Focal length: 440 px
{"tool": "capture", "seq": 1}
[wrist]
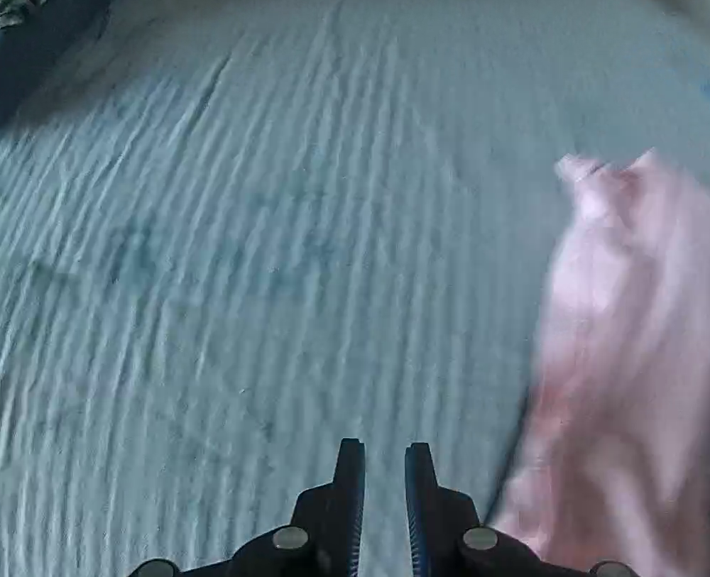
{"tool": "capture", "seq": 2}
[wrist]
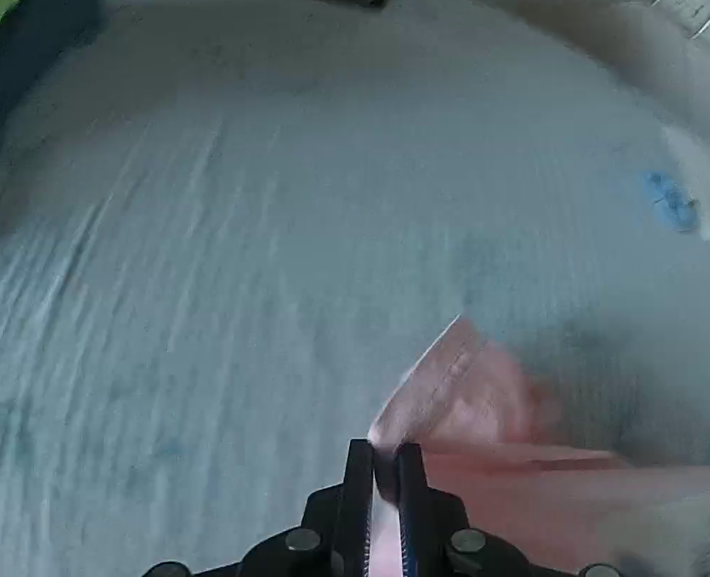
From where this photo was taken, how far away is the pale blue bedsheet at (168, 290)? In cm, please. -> ~18.3 centimeters.
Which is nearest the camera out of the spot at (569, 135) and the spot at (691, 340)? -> The spot at (691, 340).
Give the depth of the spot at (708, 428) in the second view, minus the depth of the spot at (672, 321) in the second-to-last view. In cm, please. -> 6.9 centimeters.
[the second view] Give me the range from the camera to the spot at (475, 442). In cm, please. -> ~15.5 centimeters.
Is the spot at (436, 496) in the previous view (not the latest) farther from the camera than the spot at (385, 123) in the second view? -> No.
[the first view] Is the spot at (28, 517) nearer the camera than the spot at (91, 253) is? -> Yes.
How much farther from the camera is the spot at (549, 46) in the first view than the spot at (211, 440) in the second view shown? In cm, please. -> 9.2 centimeters.
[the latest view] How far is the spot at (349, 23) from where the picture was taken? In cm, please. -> ~30.6 centimeters.
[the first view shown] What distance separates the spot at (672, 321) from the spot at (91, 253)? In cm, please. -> ~24.5 centimeters.
